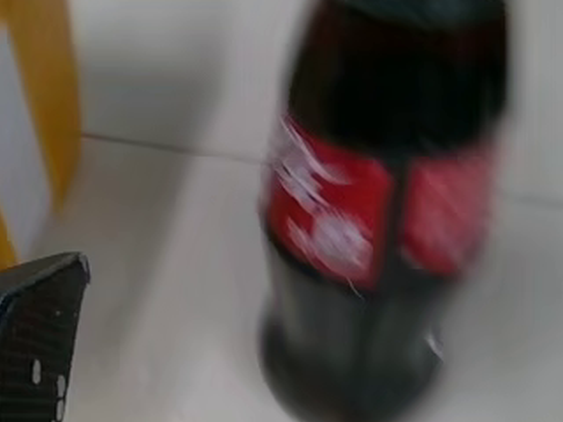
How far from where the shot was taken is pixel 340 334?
0.620 ft

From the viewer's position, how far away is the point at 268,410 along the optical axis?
224mm

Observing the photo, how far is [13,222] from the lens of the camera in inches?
9.22

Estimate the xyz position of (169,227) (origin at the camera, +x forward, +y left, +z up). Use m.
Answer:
(0.278, 0.045, -0.007)

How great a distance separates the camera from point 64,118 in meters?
0.28

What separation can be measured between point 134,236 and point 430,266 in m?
0.14

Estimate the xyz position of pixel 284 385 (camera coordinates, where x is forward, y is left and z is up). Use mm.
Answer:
(229, -1, -58)

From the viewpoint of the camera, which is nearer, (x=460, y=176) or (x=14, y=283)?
(x=14, y=283)

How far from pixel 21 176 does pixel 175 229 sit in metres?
0.07

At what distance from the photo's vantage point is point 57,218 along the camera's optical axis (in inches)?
10.92

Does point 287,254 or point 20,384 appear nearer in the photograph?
point 20,384

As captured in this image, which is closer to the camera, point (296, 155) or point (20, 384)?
point (20, 384)

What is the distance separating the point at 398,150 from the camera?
146mm

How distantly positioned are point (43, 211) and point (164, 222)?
0.158 ft

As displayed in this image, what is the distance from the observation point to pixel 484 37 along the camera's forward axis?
14.2cm

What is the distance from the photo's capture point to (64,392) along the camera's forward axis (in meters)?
0.09

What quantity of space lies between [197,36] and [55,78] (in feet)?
0.43

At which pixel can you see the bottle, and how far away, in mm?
(382, 153), 147 mm
